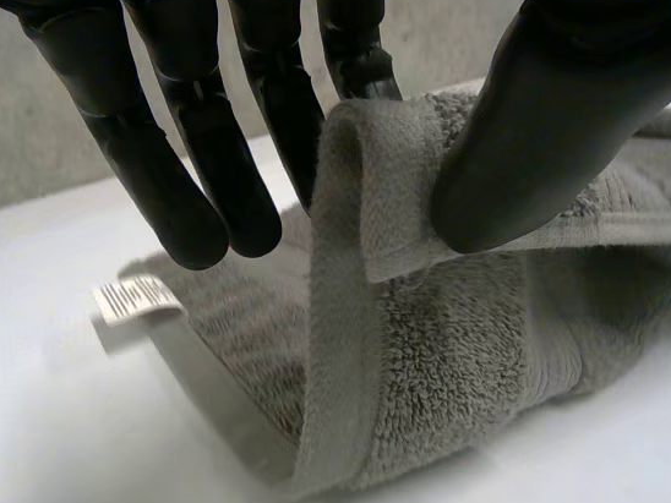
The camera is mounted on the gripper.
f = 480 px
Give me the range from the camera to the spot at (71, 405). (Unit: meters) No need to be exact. It's roughly 0.22 meters from the lens.
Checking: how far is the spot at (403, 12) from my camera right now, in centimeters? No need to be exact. Approximately 86 centimeters.
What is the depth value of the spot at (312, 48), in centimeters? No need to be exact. It's roughly 77 centimeters from the lens.
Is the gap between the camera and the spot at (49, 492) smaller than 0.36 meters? yes
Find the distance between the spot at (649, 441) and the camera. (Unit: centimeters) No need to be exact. That's 18 centimeters.
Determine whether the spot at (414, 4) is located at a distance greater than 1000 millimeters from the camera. no
